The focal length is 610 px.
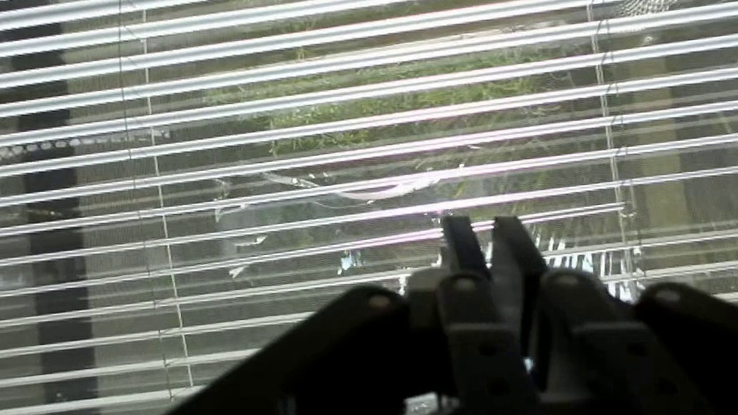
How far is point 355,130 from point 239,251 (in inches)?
4.76

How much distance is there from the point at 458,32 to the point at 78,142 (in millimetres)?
286

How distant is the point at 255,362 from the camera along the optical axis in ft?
0.34

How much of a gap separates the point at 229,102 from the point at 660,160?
306mm

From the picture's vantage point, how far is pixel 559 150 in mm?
425

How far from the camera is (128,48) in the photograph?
441 mm

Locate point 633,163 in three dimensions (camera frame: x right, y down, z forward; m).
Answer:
(0.183, -0.031, 0.421)

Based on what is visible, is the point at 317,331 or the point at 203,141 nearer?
the point at 317,331

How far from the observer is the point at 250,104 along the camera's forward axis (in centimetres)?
43.8

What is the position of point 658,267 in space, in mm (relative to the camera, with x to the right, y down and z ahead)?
(199, 41, 421)

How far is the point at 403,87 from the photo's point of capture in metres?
0.43

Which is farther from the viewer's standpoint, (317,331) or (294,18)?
(294,18)

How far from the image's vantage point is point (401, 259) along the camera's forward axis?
1.428 ft

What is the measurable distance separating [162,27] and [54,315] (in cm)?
22.5

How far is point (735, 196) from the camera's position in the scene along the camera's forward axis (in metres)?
0.42

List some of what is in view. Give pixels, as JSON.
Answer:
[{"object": "window blinds", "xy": [356, 102]}]

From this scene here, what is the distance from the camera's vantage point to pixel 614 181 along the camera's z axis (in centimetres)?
42.2
